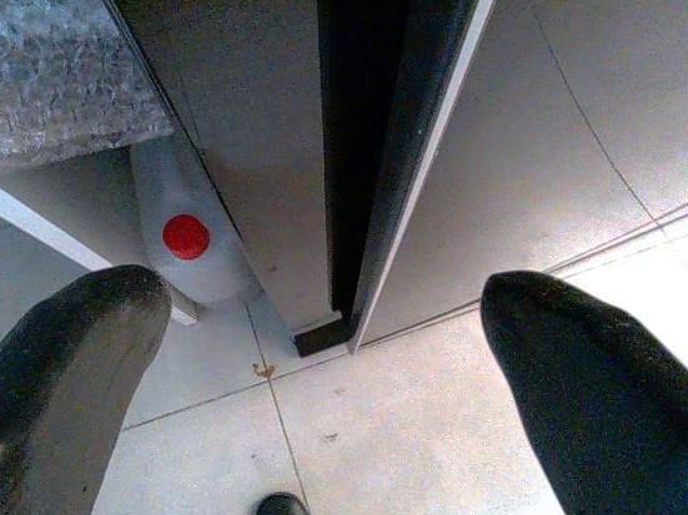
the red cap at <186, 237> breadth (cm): 5
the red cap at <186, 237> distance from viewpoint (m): 0.51
